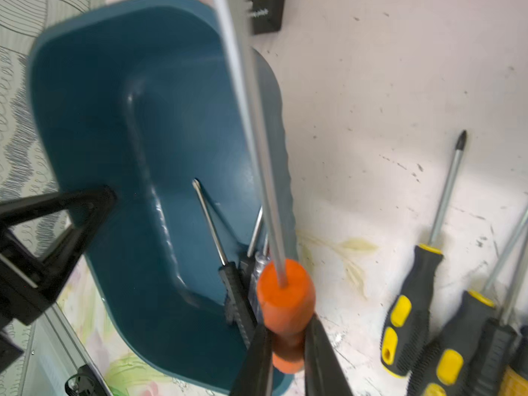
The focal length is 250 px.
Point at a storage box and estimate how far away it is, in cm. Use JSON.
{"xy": [92, 88], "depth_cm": 18.6}
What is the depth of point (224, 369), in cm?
20.7
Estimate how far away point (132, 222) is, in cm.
22.3
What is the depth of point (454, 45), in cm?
17.0
